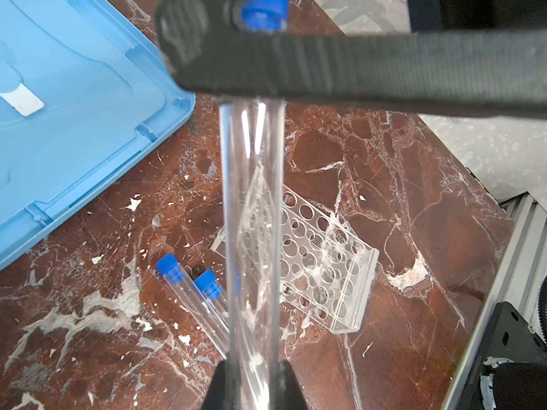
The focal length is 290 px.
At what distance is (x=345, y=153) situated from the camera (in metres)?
0.363

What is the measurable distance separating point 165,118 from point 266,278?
24.1 cm

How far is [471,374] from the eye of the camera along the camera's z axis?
30.1 centimetres

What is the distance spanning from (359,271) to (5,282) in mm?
293

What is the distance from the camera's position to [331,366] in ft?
0.826

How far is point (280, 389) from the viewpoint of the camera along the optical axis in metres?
0.077

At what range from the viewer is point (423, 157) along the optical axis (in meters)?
0.421

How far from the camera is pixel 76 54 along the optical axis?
264mm

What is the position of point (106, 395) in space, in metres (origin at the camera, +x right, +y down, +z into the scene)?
(-0.110, 0.117, 0.183)

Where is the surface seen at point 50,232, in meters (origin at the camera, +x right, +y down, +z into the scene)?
(-0.165, 0.020, 0.206)

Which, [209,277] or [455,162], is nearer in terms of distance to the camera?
[209,277]

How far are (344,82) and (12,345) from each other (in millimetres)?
240

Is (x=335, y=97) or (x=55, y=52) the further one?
(x=55, y=52)

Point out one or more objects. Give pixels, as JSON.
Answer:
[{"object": "clear test tube", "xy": [249, 222]}]

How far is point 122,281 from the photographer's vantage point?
0.213 m

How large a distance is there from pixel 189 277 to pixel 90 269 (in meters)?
0.073

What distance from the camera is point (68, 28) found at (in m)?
0.271

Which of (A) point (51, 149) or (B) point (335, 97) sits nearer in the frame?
(B) point (335, 97)
